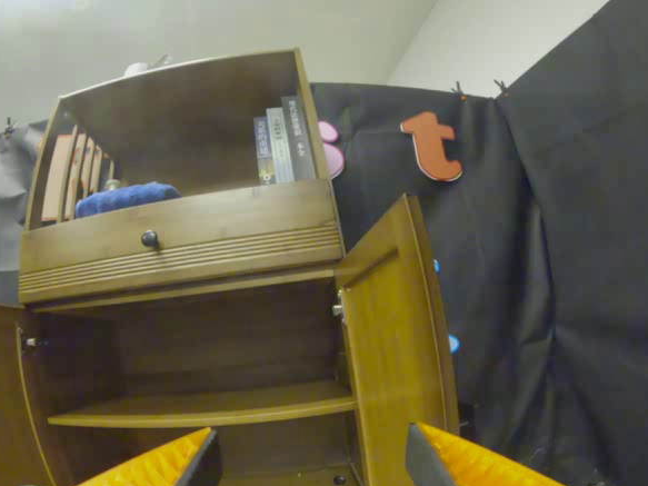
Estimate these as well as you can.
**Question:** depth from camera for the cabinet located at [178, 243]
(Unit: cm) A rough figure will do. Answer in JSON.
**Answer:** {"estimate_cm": 51}

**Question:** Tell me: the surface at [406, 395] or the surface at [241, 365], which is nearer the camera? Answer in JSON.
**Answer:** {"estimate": "surface at [406, 395]"}

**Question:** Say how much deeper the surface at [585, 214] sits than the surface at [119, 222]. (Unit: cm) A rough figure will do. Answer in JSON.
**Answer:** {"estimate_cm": 34}

